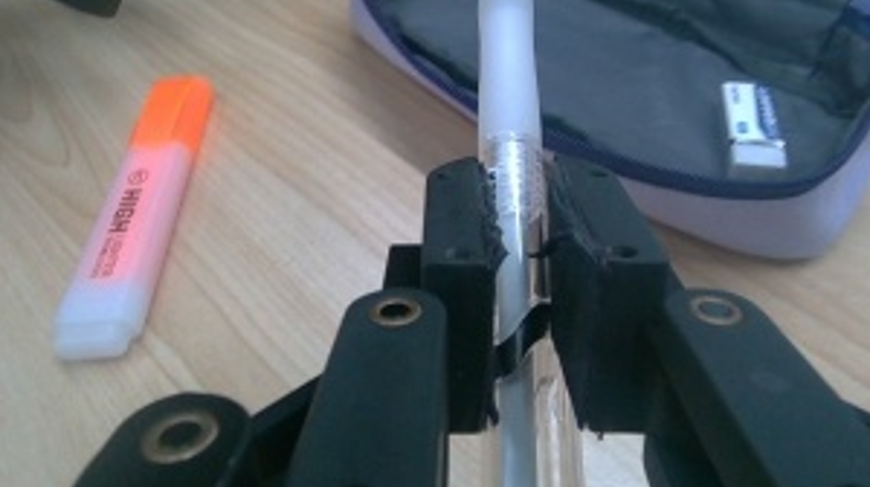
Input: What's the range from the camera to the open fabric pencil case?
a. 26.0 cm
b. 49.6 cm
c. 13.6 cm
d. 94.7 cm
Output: a
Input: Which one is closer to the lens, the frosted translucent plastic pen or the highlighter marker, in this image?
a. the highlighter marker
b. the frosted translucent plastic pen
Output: b
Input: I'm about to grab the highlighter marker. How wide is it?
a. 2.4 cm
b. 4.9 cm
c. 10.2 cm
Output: a
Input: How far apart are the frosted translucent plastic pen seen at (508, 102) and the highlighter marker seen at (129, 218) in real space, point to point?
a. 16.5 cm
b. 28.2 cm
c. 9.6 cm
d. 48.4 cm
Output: a
